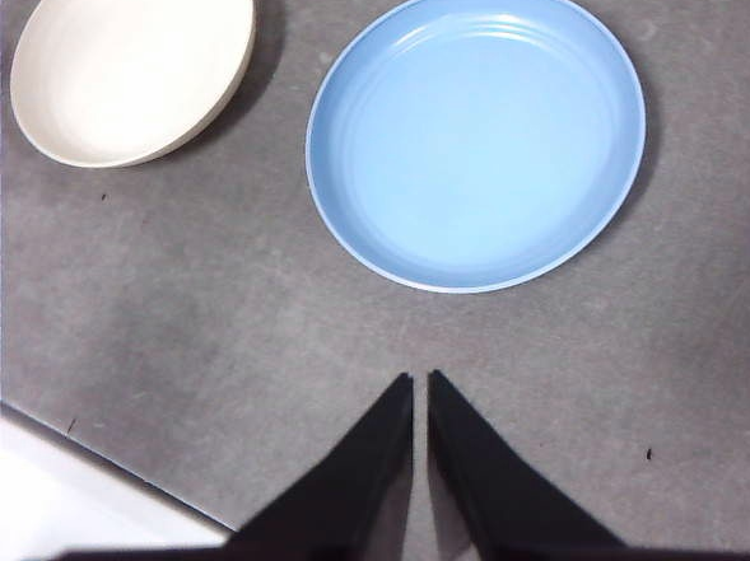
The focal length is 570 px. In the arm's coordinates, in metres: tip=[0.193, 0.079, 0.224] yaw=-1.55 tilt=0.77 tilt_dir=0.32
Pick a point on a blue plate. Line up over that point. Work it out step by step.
Blue plate: pixel (476, 134)
Spot straight below the gripper: (520, 438)
Error right in the picture ~ -0.016 m
Error up in the picture ~ 0.181 m
Picture right, in the arm's axes = (cos(yaw), sin(yaw)) = (cos(-1.55), sin(-1.55)) = (0.021, -1.000)
Picture up, in the arm's axes = (-sin(yaw), cos(yaw)) = (1.000, 0.021)
Move = error right * picture right + error up * picture up = -0.016 * (0.021, -1.000) + 0.181 * (1.000, 0.021) = (0.181, 0.020) m
Goal = tip + move = (0.193, 0.079) + (0.181, 0.020) = (0.374, 0.099) m
Distance to move = sqrt(0.181**2 + 0.020**2) = 0.182 m
Lined up before the move (within 0.02 m)? 0.182 >= 0.02, so no
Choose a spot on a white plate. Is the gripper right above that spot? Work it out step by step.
White plate: pixel (133, 54)
Spot straight below the gripper: (520, 438)
Error right in the picture ~ -0.279 m
Error up in the picture ~ 0.283 m
Picture right, in the arm's axes = (cos(yaw), sin(yaw)) = (cos(-1.55), sin(-1.55)) = (0.021, -1.000)
Picture up, in the arm's axes = (-sin(yaw), cos(yaw)) = (1.000, 0.021)
Move = error right * picture right + error up * picture up = -0.279 * (0.021, -1.000) + 0.283 * (1.000, 0.021) = (0.277, 0.285) m
Goal = tip + move = (0.193, 0.079) + (0.277, 0.285) = (0.470, 0.364) m
Distance to move = sqrt(0.277**2 + 0.285**2) = 0.397 m
Lined up (within 0.02 m)? 0.397 >= 0.02, so no
